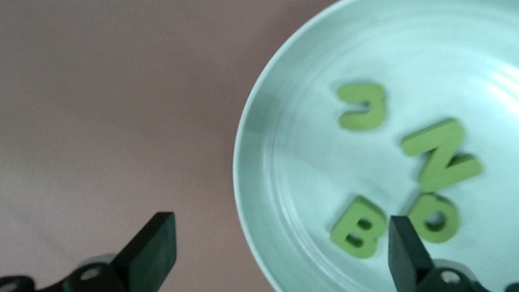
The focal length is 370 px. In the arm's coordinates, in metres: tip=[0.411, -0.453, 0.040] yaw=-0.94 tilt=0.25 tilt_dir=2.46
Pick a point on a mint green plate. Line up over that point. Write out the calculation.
Mint green plate: pixel (502, 54)
Spot straight below the gripper: (304, 196)
Gap right in the picture ≈ 0.095 m
Gap up in the picture ≈ 0.077 m
Picture right, in the arm's axes = (cos(yaw), sin(yaw)) = (cos(-0.94), sin(-0.94)) = (0.590, -0.808)
Picture up, in the arm's axes = (-sin(yaw), cos(yaw)) = (0.808, 0.590)
Move = gap right * picture right + gap up * picture up = 0.095 * (0.590, -0.808) + 0.077 * (0.808, 0.590) = (0.118, -0.031) m
Goal = tip + move = (0.411, -0.453) + (0.118, -0.031) = (0.529, -0.484) m
Distance to move = sqrt(0.118^2 + (-0.031)^2) = 0.122 m
Lined up to begin with (within 0.02 m)? 0.122 >= 0.02, so no
